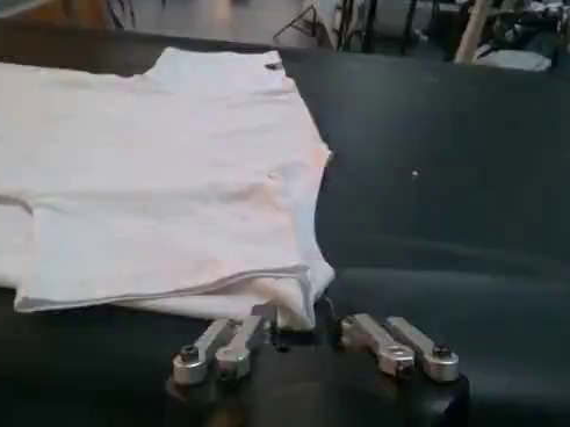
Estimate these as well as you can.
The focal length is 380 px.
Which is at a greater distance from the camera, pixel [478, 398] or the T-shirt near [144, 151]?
I think the T-shirt near [144, 151].
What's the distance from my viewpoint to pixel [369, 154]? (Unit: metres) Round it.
I'd say 0.40 m.
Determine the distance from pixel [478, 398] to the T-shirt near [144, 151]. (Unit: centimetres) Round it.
My estimate is 34 cm.
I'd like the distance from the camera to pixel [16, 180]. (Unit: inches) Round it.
13 in.
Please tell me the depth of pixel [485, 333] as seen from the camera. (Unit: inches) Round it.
9 in.
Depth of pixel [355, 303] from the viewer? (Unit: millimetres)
253 mm or so.
